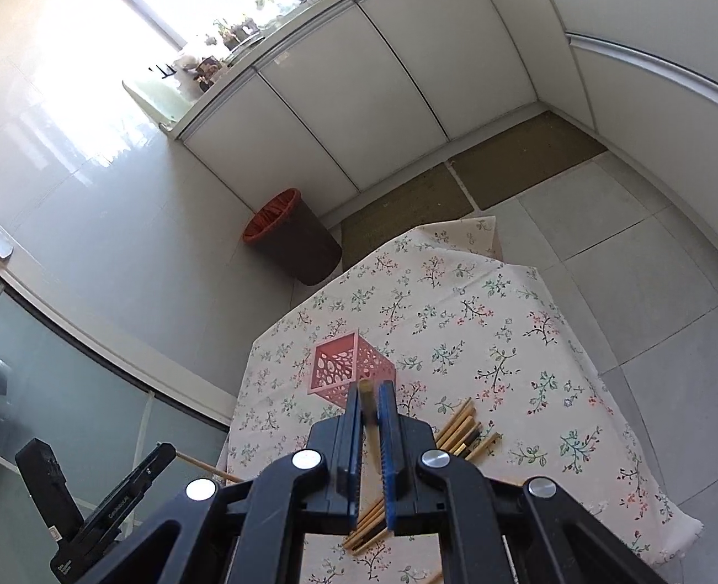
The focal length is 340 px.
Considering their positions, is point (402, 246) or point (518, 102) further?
point (518, 102)

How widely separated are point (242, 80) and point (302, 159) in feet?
1.259

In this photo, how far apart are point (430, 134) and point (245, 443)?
1136mm

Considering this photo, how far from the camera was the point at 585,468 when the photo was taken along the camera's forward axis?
250 mm

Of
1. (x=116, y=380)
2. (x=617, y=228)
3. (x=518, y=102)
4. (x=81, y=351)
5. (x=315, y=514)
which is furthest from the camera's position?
(x=518, y=102)

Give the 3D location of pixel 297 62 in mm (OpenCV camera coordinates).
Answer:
(-206, -756, 920)

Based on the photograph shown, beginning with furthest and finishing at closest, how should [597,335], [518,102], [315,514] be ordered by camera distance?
1. [518,102]
2. [597,335]
3. [315,514]

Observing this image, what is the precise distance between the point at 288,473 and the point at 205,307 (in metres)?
0.934

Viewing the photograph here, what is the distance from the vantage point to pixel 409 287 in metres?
0.563

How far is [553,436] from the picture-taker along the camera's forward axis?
11.59 inches

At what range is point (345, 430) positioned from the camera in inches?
3.56

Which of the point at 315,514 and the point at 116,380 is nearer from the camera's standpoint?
the point at 315,514

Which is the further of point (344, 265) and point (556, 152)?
point (344, 265)

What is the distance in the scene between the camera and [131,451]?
17.60 inches

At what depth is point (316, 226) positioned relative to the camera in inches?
46.18

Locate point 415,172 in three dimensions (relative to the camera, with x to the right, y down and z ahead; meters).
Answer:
(0.216, -0.467, 1.259)

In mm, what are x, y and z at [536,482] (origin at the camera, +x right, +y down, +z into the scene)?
(41, 44, 62)

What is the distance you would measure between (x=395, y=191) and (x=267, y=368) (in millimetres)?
915

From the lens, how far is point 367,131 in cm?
112.0

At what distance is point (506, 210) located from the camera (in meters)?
0.899

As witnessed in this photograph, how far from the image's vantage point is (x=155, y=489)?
44.1 centimetres

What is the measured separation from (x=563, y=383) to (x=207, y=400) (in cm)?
64.5

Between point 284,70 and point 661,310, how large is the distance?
1234 millimetres
